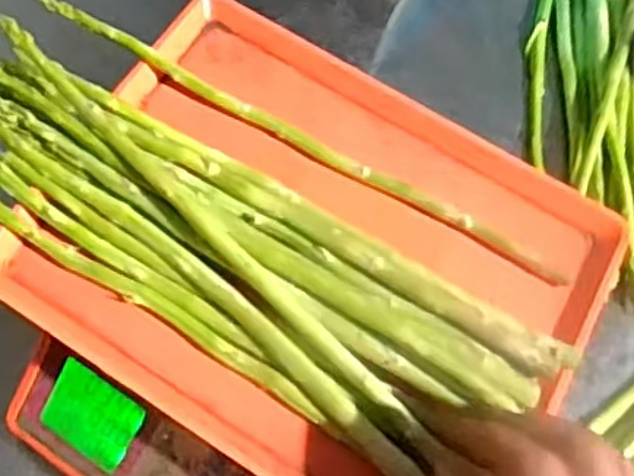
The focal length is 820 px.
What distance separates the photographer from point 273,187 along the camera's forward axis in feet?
1.544

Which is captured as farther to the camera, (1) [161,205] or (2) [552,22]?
(2) [552,22]

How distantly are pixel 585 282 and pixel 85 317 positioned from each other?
0.283 m

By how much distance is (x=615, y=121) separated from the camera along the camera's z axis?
2.154 feet

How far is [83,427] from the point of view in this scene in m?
0.476

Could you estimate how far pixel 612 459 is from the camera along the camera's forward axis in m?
0.369

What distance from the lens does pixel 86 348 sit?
0.430 metres

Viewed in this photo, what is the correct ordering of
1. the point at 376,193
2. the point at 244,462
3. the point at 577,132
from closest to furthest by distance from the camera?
the point at 244,462
the point at 376,193
the point at 577,132

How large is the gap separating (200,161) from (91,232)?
72 millimetres

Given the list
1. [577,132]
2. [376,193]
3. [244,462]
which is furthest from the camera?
[577,132]

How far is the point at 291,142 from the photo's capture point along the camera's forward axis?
0.491 m

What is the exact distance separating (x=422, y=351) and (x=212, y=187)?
5.57 inches

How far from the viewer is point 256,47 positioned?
1.685ft

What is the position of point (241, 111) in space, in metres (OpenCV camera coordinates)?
(-0.045, -0.076, 0.487)

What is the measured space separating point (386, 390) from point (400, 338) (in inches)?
1.06

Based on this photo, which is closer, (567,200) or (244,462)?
(244,462)

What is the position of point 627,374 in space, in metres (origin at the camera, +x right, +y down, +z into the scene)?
(0.208, 0.090, 0.597)

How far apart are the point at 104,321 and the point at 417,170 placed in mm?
207

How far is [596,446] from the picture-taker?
36.9 cm

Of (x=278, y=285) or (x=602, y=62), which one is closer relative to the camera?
(x=278, y=285)

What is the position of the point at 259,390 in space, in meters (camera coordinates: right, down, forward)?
(-0.031, 0.079, 0.438)

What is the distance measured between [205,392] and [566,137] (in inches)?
14.72

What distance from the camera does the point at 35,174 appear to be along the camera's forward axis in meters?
0.439
